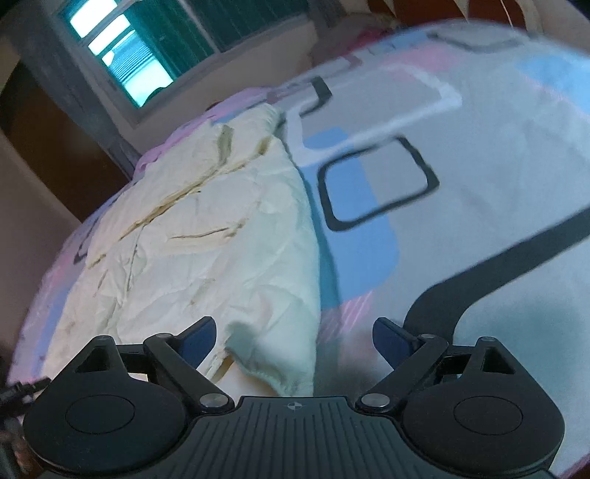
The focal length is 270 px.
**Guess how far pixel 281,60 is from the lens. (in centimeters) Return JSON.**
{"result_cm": 157.7}

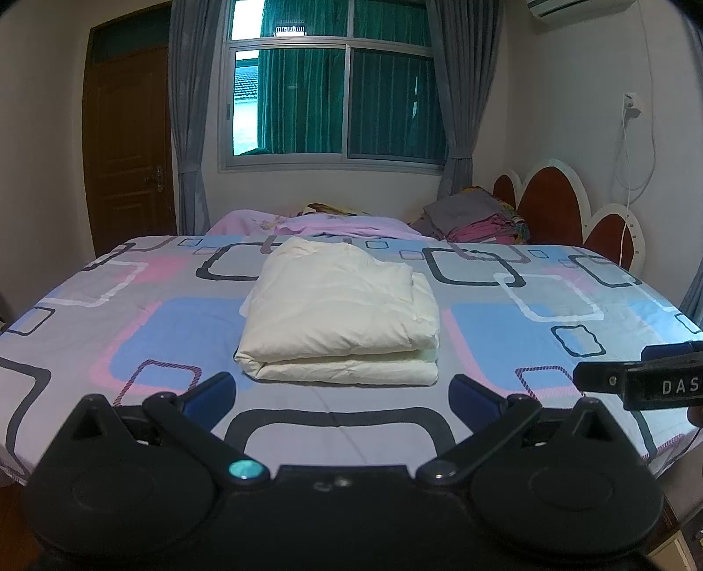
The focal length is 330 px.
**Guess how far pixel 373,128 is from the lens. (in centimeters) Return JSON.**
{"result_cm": 201.7}

